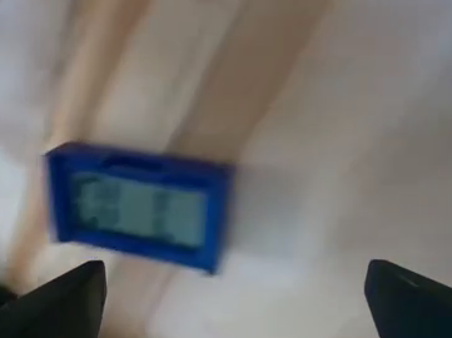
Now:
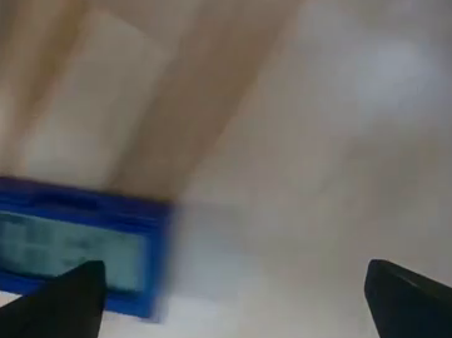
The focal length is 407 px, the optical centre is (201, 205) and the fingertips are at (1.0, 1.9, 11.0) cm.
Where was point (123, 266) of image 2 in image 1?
[185, 222]
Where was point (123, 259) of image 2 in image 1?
[185, 217]
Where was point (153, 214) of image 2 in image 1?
[213, 176]
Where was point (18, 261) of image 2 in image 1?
[94, 218]
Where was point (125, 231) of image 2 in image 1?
[187, 192]
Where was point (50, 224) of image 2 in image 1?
[122, 185]
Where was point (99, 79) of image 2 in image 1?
[162, 50]
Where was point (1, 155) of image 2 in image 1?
[79, 123]
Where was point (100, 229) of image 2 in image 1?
[165, 190]
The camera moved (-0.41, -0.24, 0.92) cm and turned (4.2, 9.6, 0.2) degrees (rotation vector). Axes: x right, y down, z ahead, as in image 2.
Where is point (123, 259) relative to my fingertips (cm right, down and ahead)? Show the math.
Match in image 1: (185, 217)
Lens distortion: small
With the camera's turn undone = (185, 217) rotated by (-4.2, -9.6, -0.2) degrees = (115, 248)
Shift in y = 248 - 259 = -11 px
Pixels from centre = 248 - 205 = 43 px
Depth = (focal length × move down - pixels from centre × move ahead) / shift = (407 × (-0.24) - 43 × 0.92) / (-11) = (-97.68 - 39.56) / (-11) = -137.24 / (-11) = 12.5 cm
Right of the camera = (x - centre x) × depth / focal length = (123 - 201) × 12.5 / 407 = -2.4 cm
Down from the camera = (y - centre y) × depth / focal length = (259 - 205) × 12.5 / 407 = 1.7 cm
Offset = (right, down, depth) - fingertips = (-2.4, 1.7, 12.5) - (1.0, 1.9, 11.0) = (-3.4, -0.2, 1.5) cm
Would the fingertips close on that exact spot? no
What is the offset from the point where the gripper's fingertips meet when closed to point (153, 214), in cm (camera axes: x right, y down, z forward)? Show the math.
Match in image 1: (213, 176)
Lens distortion: small
With the camera's turn undone = (213, 176) rotated by (-4.2, -9.6, -0.2) degrees = (144, 206)
Shift in x = 144 - 153 = -9 px, too small to triangulate
Depth ≈ 11.8 cm
Right of the camera = (x - centre x) × depth / focal length = (153 - 201) × 11.8 / 407 = -1.4 cm
Down from the camera = (y - centre y) × depth / focal length = (214 - 205) × 11.8 / 407 = 0.3 cm
Offset = (right, down, depth) - fingertips = (-1.4, 0.3, 11.8) - (1.0, 1.9, 11.0) = (-2.4, -1.6, 0.8) cm
Would the fingertips close on that exact spot? maybe
